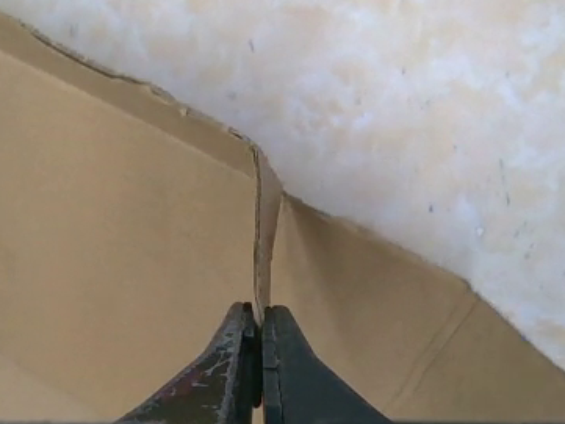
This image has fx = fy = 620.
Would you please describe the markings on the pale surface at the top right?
It has a mottled pattern with small dark flecks scattered over it.
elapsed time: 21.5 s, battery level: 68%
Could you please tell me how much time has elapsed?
The elapsed time is 21.5 s.
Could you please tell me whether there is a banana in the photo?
No, there isn't.
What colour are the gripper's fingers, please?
Black or dark grey.
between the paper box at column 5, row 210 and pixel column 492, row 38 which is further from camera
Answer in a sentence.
I'd go with pixel column 492, row 38.
